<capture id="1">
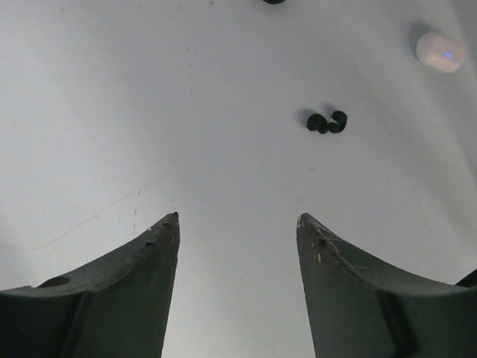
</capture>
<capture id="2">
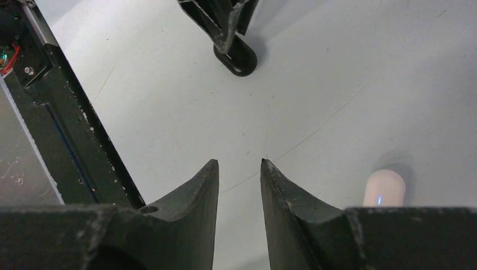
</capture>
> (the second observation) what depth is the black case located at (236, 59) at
about 315 mm
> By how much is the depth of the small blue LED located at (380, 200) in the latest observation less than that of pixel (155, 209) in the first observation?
57 mm
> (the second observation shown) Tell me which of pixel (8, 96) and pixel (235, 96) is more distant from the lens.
pixel (8, 96)
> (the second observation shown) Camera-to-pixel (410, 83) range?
about 283 mm
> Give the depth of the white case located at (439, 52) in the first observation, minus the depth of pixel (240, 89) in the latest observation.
57 mm
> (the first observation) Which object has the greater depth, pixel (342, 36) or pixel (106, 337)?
pixel (342, 36)
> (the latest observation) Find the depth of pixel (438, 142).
about 278 mm
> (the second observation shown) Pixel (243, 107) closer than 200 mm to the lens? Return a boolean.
false
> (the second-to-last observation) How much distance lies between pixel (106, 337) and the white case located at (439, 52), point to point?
about 468 mm
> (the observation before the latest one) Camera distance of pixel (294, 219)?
about 373 mm
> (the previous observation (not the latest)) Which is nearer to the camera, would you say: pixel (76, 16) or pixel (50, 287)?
pixel (50, 287)
